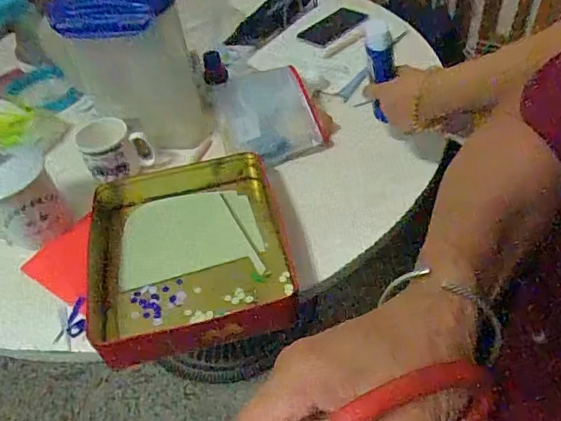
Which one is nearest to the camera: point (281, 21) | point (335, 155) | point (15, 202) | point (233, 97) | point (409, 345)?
point (409, 345)

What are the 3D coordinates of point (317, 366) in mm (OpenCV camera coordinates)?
(16, 67, 209)

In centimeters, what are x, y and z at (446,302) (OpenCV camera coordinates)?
(7.7, 4.3, 22.5)

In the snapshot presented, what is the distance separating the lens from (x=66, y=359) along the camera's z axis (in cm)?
57.7

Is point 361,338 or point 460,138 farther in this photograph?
point 460,138

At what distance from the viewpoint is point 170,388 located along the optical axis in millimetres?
525

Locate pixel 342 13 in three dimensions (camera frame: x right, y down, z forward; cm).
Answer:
(13.4, -42.9, 105.5)

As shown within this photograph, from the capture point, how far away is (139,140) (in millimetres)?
741

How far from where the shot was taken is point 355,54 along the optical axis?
914 millimetres

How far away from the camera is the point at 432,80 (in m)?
0.586

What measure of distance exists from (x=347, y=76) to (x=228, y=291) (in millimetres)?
486

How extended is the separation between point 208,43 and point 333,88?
1.023 feet

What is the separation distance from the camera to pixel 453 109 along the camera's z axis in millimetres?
599

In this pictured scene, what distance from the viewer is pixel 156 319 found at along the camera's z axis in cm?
58.2

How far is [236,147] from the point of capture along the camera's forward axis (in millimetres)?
761

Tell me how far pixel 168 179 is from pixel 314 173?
8.70 inches

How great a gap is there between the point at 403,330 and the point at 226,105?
2.216 feet

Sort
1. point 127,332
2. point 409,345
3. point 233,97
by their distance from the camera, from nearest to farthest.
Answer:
1. point 409,345
2. point 127,332
3. point 233,97

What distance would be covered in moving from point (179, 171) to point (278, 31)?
46.3 cm

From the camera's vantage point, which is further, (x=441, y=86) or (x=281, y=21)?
(x=281, y=21)

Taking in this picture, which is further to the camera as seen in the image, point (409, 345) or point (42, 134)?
point (42, 134)

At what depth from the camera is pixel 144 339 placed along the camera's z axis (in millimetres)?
518

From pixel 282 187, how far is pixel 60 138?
1.242ft
